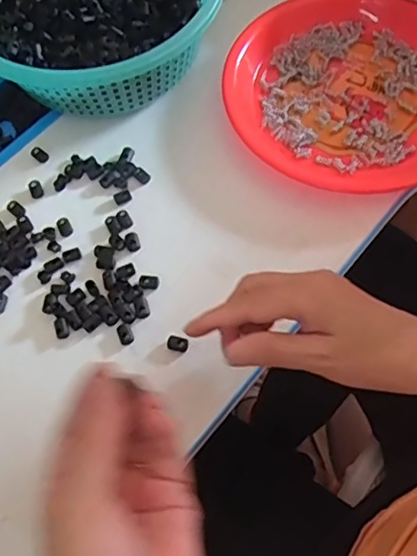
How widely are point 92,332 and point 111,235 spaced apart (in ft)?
0.28

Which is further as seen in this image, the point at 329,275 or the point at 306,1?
the point at 306,1

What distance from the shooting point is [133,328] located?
0.45 metres

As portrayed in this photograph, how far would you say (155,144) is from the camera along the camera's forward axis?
513 millimetres

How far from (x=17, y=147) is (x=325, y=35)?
12.58 inches

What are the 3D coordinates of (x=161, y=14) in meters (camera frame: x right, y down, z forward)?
(-0.046, -0.260, 0.547)

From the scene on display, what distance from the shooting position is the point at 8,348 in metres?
0.45

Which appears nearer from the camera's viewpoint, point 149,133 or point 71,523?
point 71,523

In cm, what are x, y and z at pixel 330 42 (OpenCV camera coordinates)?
(12.0, -23.2, 54.3)

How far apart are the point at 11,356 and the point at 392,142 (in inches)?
14.15

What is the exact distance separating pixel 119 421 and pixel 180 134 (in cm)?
30.1

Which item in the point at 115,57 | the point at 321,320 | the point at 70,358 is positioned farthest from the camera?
the point at 115,57

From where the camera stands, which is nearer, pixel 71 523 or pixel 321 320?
pixel 71 523

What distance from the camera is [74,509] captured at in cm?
26.7

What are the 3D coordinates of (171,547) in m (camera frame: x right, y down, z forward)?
(-0.016, 0.122, 0.276)

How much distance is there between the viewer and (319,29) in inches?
21.59

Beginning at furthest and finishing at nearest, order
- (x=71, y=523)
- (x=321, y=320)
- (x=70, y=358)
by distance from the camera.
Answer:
(x=70, y=358), (x=321, y=320), (x=71, y=523)

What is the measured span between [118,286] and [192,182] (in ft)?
0.36

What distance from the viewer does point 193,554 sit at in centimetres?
27.9

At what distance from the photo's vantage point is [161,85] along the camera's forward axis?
0.51 meters

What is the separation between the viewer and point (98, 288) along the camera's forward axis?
464 mm

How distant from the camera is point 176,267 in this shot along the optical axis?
465mm

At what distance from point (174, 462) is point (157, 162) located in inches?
11.16
